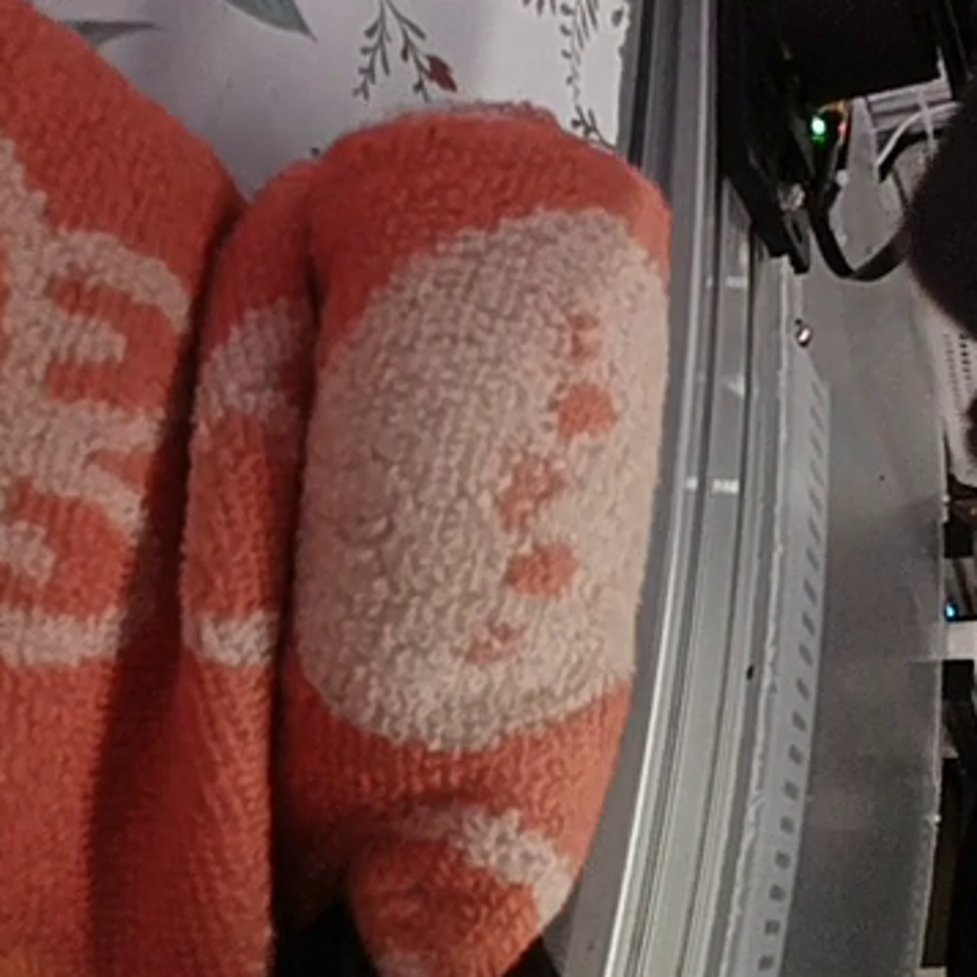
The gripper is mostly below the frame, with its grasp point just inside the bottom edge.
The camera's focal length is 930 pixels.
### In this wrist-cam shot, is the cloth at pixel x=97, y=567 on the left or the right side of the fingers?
left

